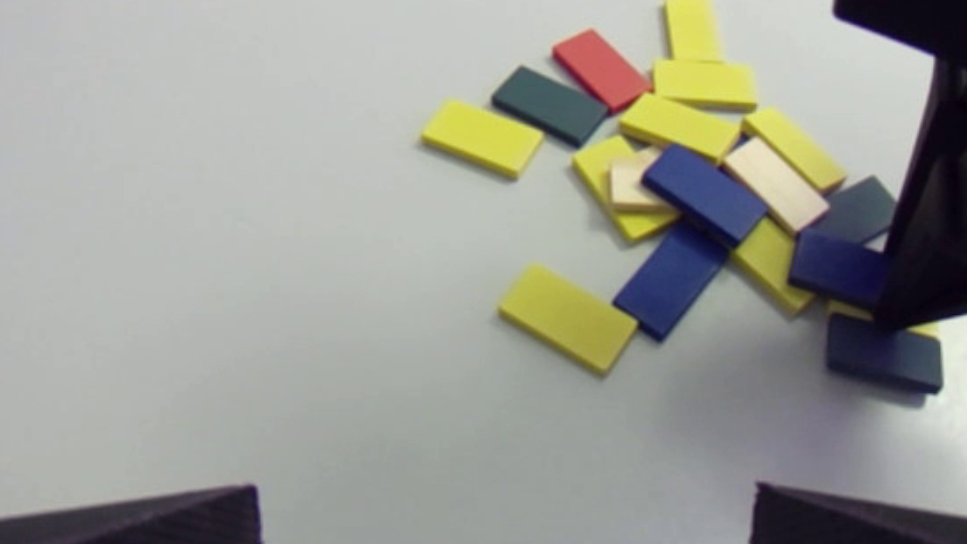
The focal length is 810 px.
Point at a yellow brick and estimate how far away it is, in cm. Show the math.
Position in the image: (555, 309)
Endpoints: (514, 285), (622, 350)
Apparent size = sqrt((622 - 514)**2 + (350 - 285)**2) = 126 px
Real size ~ 4.2 cm
Distance = focal length * real size / apparent size = 810 * 4.2 / 126 = 27.0 cm
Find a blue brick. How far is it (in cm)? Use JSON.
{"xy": [688, 256], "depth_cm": 27.0}
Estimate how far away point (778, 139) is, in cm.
28.8
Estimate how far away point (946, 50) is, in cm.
16.0
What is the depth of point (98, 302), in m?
0.280
